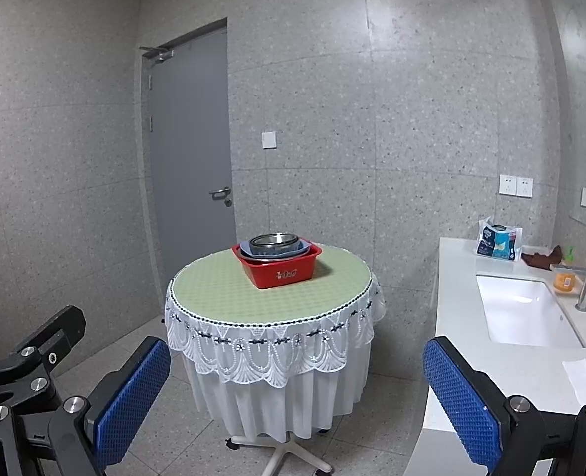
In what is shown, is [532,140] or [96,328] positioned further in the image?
[96,328]

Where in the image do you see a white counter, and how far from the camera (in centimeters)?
[460, 322], 65.5 centimeters

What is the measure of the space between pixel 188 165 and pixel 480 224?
1.875 metres

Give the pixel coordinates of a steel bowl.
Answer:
(276, 243)

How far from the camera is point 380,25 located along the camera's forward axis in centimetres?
116.3

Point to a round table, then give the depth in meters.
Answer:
(266, 302), 0.709 meters

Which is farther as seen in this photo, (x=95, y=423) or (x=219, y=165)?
(x=219, y=165)

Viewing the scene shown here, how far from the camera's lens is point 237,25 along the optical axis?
151.9 centimetres

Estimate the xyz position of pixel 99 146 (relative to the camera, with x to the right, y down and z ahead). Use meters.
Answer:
(-1.470, -0.713, 1.933)

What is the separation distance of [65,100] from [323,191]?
1.908 meters

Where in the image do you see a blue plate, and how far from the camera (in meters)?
[246,247], 0.830 meters

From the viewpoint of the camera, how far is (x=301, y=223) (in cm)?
165.5

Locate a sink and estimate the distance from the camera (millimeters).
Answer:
[525,317], 756 millimeters

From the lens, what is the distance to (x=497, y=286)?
2.925ft

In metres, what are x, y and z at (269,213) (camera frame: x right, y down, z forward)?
(-0.132, -0.143, 1.754)

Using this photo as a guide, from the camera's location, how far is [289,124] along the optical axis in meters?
1.547

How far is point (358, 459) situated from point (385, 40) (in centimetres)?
191.1

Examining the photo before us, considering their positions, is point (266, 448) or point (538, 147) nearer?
point (538, 147)

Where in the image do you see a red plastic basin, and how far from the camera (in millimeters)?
(280, 268), 763 millimeters

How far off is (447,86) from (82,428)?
148.0 centimetres

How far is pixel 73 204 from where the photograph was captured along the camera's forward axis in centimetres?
180.2

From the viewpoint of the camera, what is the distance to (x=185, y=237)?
7.553 ft

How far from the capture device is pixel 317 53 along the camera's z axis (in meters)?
1.357
